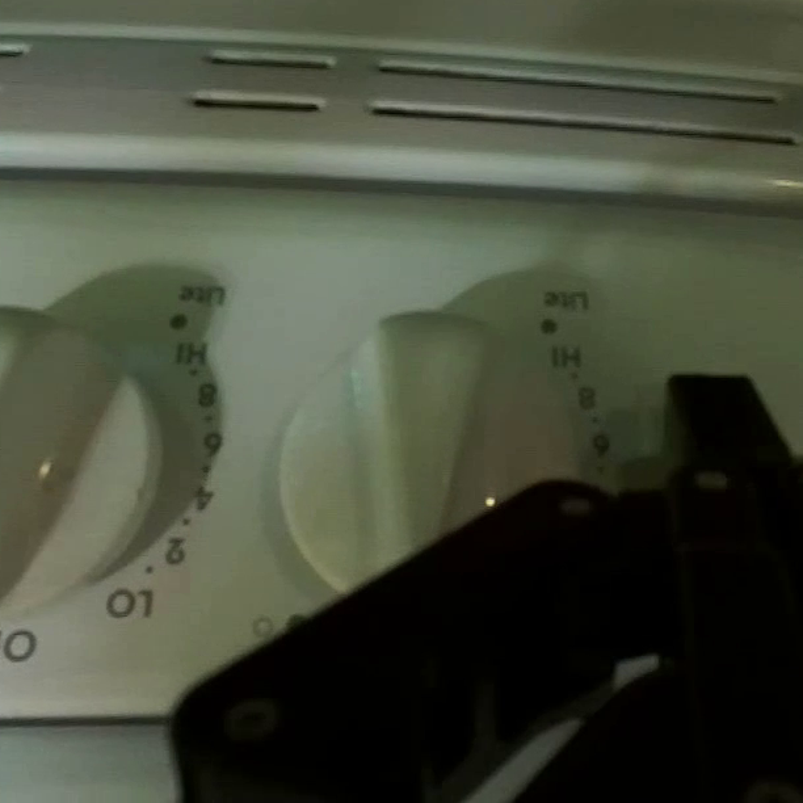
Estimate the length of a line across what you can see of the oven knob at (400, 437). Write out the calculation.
Physical size ≈ 4.7 cm
Edges: (281, 497), (535, 371)
Size in pixels = √((535 − 281)² + (497 − 371)²) = 284 px
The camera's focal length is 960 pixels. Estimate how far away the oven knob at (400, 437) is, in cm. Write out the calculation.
Distance = focal length × physical size ÷ size in pixels = 960 × 4.7 ÷ 284 = 15.9 cm
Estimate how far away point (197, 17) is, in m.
0.25
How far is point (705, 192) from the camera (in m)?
0.23
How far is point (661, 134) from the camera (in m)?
0.24
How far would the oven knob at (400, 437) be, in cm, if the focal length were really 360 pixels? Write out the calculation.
Distance = focal length × physical size ÷ size in pixels = 360 × 4.7 ÷ 284 = 6.0 cm
